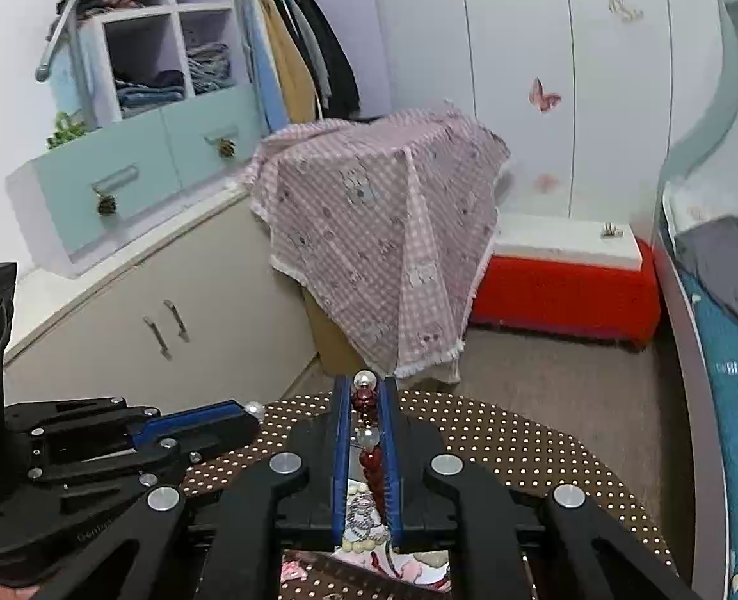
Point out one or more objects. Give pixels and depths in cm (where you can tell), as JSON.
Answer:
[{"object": "box", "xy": [418, 574], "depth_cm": 24.7}, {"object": "dark red bead bracelet", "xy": [371, 453]}]

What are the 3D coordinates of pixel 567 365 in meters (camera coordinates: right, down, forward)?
(0.722, 0.242, 1.302)

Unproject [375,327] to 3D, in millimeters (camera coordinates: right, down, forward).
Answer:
(19, 79, 1143)

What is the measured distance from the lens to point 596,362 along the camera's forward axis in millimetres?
1284

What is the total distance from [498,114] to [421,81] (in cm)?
33.0

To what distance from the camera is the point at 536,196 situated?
1.46 meters

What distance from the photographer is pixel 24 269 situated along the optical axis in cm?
85.4

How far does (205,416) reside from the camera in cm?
17.5

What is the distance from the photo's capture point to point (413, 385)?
4.198ft

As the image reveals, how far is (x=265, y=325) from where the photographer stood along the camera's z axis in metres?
1.19

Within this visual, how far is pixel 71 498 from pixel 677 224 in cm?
153.3

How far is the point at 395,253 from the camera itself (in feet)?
3.27

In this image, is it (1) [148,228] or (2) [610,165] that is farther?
(2) [610,165]

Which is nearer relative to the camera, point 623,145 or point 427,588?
point 427,588

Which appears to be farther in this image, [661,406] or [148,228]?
[661,406]

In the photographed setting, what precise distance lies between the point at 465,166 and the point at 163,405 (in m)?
1.09

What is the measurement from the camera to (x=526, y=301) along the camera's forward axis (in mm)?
1352

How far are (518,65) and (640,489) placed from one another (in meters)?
1.47
